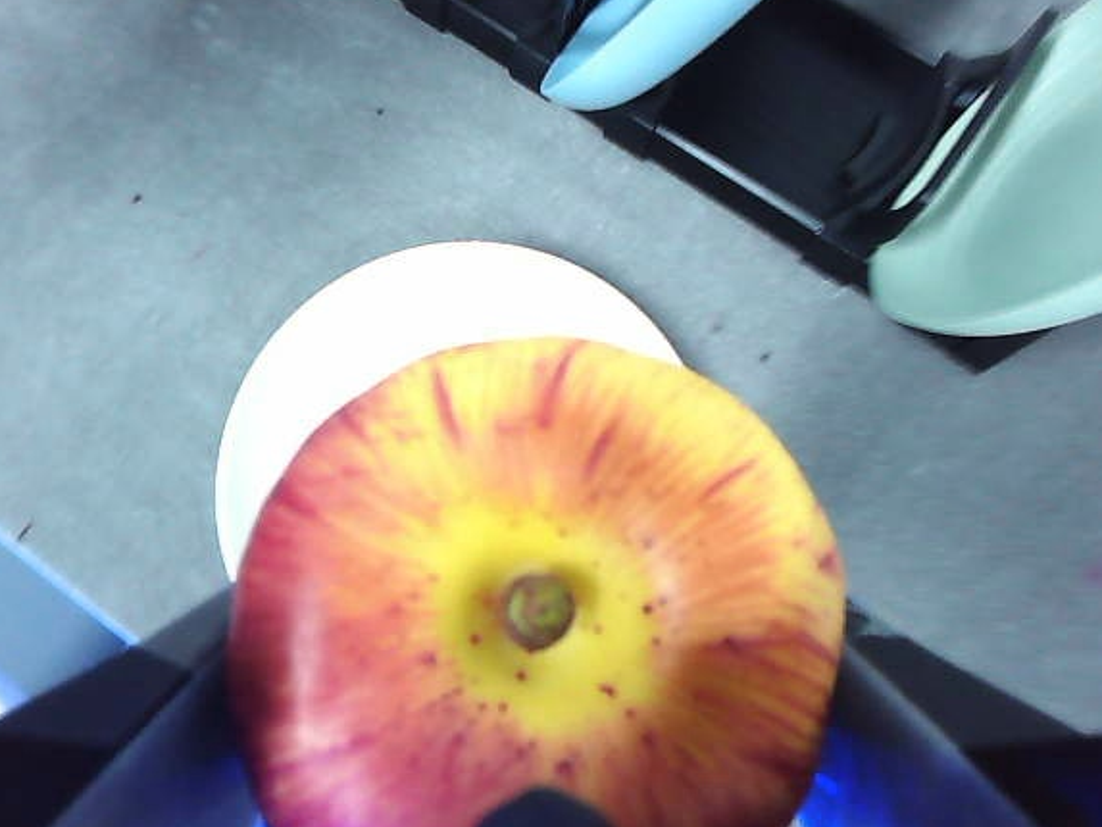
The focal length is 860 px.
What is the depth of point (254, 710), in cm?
8.8
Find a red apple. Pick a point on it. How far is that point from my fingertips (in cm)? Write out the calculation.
Where the fingertips would meet: pixel (527, 568), depth ≈ 13.4 cm
Red apple: pixel (537, 606), depth ≈ 8.7 cm
Ahead = object depth - fingertip depth = 8.7 - 13.4 = -4.7 cm
Right of the fingertips ≈ 0.1 cm
Down from the fingertips ≈ -0.5 cm
Distance = √(ahead² + right² + down²) = √((-4.7)² + 0.1² + (-0.5)²) = 4.7 cm
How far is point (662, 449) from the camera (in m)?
0.093
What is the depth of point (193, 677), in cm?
9.4
